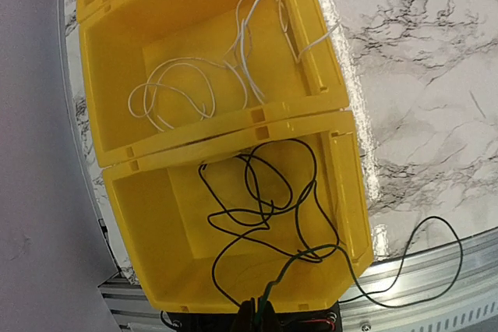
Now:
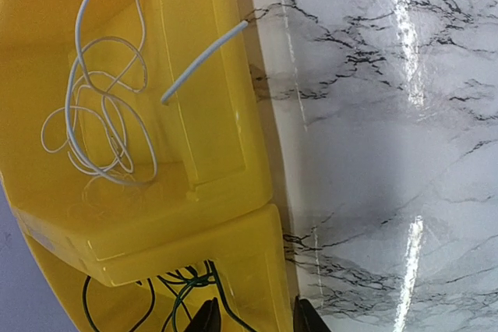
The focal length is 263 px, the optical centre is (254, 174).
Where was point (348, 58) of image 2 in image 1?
[365, 46]
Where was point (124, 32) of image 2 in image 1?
[218, 30]
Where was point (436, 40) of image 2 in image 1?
[402, 35]
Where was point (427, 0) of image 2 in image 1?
[396, 18]
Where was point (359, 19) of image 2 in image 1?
[368, 28]
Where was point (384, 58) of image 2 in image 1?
[381, 45]
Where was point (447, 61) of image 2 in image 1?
[409, 44]
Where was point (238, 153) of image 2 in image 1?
[337, 77]
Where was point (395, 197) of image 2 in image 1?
[400, 112]
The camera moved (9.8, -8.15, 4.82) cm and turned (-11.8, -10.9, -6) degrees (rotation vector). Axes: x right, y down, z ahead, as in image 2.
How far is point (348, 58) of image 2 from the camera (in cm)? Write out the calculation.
Match in image 1: (365, 46)
Lens distortion: too large to triangulate
Depth by eye ≈ 9.1 cm
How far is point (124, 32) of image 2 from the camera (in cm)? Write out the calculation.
Match in image 1: (218, 30)
Lens distortion: too large to triangulate
Depth by eye ≈ 12.8 cm
